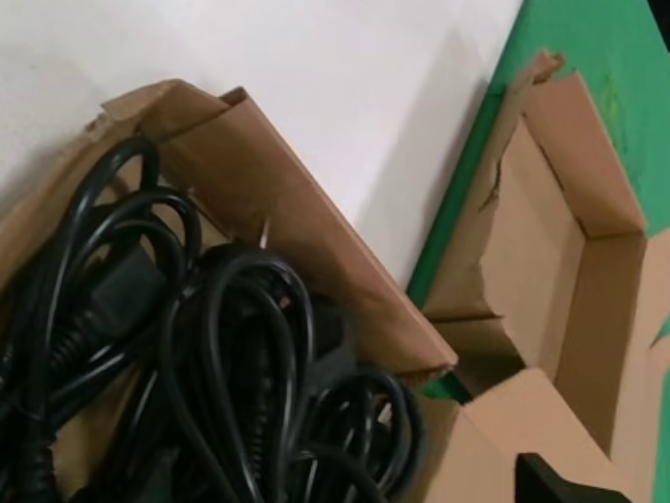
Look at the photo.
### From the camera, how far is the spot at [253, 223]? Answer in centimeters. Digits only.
27.1

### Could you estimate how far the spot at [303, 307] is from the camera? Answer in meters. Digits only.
0.236

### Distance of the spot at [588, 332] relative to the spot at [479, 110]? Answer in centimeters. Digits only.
20.2

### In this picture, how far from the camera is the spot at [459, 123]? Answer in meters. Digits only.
0.462

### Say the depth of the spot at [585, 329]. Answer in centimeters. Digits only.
53.0

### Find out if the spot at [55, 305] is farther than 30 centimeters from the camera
Nope.

